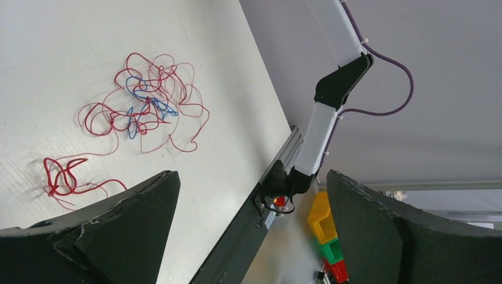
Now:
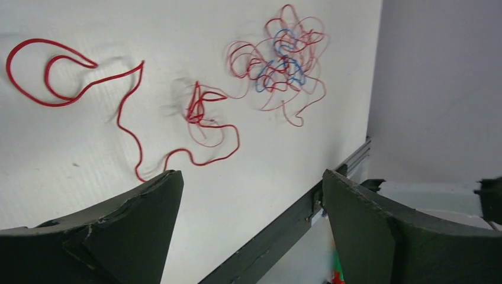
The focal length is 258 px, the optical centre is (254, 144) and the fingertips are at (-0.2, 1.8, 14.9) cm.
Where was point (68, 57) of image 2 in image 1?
out of view
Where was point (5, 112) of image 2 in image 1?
out of view
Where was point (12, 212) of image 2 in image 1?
out of view
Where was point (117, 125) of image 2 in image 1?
out of view
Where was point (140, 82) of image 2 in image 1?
out of view
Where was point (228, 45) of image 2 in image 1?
[77, 112]
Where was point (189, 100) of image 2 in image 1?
[47, 177]
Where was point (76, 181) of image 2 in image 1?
out of view
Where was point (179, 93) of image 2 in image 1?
[38, 174]
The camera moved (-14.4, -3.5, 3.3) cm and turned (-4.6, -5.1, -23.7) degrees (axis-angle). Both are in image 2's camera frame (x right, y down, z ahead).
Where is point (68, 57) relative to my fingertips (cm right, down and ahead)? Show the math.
In image 1: out of view, so can't triangulate
Estimated depth ~ 22.5 cm
Right of the camera ~ -16.6 cm
Down from the camera ~ -7.8 cm
From the fingertips = (right, down, depth) - fingertips = (-16.6, -7.8, 22.5) - (-0.2, 1.8, 14.9) = (-16.4, -9.6, 7.6) cm
Would the fingertips close on that exact spot? no
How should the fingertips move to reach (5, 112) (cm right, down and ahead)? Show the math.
In image 1: out of view, so can't triangulate
Estimated depth ~ 20.4 cm
Right of the camera ~ -20.1 cm
Down from the camera ~ -2.6 cm
From the fingertips = (right, down, depth) - fingertips = (-20.1, -2.6, 20.4) - (-0.2, 1.8, 14.9) = (-19.9, -4.4, 5.5) cm
Would the fingertips close on that exact spot? no
